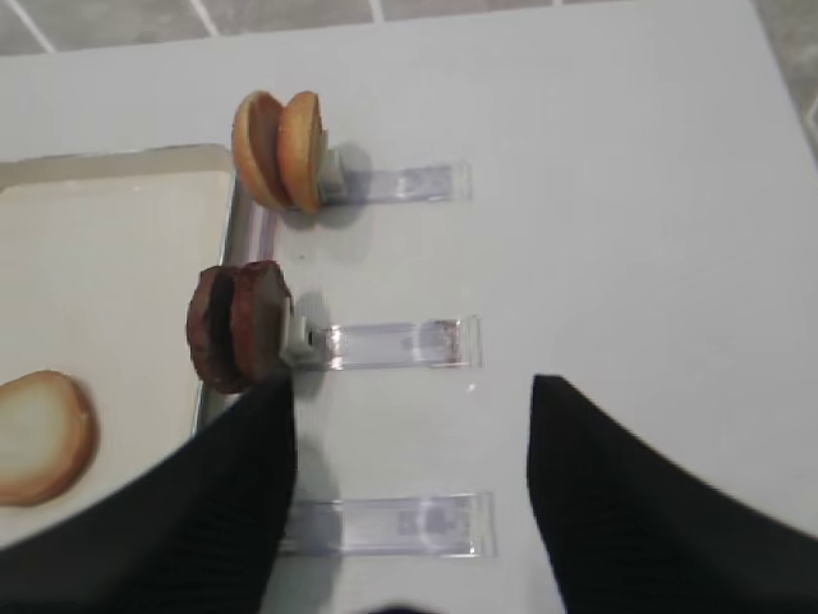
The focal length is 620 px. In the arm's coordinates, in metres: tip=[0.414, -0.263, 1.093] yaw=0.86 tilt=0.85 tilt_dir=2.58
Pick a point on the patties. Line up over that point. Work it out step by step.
Patties: pixel (239, 324)
Spot straight below the gripper: (487, 542)
Offset right in the image ≈ -0.145 m
Offset up in the image ≈ 0.121 m
Image right, in the arm's axes = (cos(yaw), sin(yaw)) = (cos(0.86), sin(0.86)) = (0.652, 0.758)
Image up, in the arm's axes = (-sin(yaw), cos(yaw)) = (-0.758, 0.652)
Move = offset right · image right + offset up · image up = -0.145 · (0.652, 0.758) + 0.121 · (-0.758, 0.652) = (-0.186, -0.031) m
Target = tip + move = (0.414, -0.263) + (-0.186, -0.031) = (0.228, -0.294) m
Distance to move = √((-0.186)² + (-0.031)²) = 0.189 m
Lined up before moving (within 0.02 m)? 0.189 ≥ 0.02, so no
